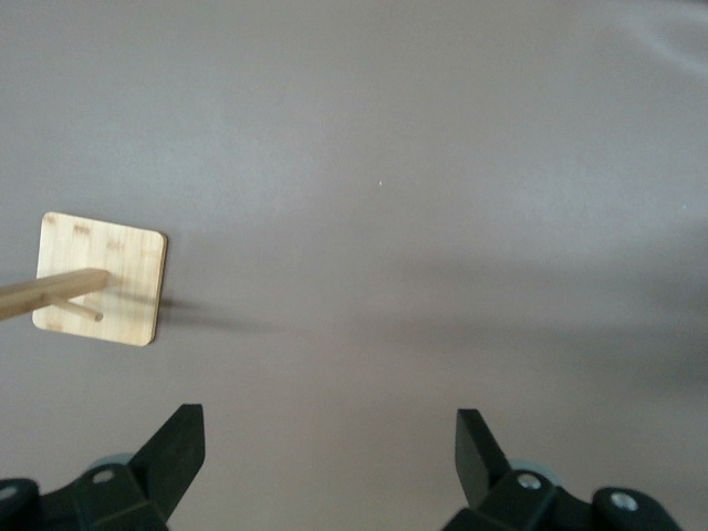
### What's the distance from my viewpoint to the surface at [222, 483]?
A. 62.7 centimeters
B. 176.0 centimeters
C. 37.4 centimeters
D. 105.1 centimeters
A. 62.7 centimeters

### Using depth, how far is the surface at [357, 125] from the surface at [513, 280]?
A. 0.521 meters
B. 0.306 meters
B. 0.306 meters

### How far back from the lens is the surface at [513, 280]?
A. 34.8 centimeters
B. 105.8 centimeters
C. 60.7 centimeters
C. 60.7 centimeters

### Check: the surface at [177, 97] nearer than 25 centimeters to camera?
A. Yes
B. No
B. No

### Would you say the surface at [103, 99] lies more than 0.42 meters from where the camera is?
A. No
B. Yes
B. Yes

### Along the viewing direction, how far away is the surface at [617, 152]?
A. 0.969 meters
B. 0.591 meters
B. 0.591 meters

